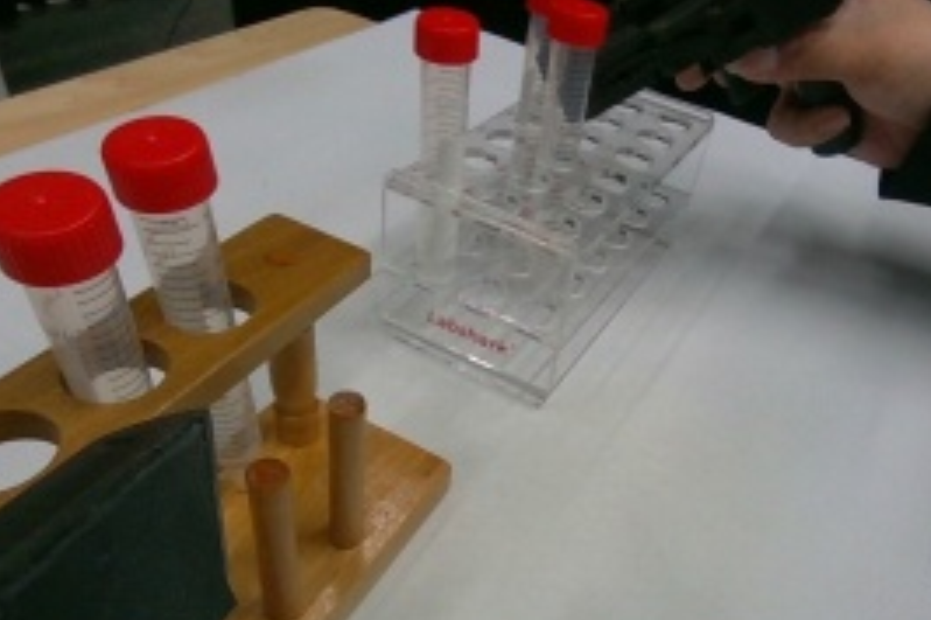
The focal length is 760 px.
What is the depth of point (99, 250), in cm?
13.5
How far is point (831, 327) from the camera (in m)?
0.372
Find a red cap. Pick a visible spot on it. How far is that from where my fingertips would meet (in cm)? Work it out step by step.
Where the fingertips would meet: at (579, 465), depth: about 11.4 cm
Red cap: at (47, 222), depth: about 12.9 cm
Ahead = object depth - fingertip depth = 12.9 - 11.4 = 1.5 cm
Right of the fingertips: about -8.9 cm
Down from the fingertips: about -4.0 cm
Total distance = sqrt(ahead^2 + right^2 + down^2) = sqrt(1.5^2 + (-8.9)^2 + (-4.0)^2) = 9.9 cm
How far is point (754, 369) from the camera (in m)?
0.340
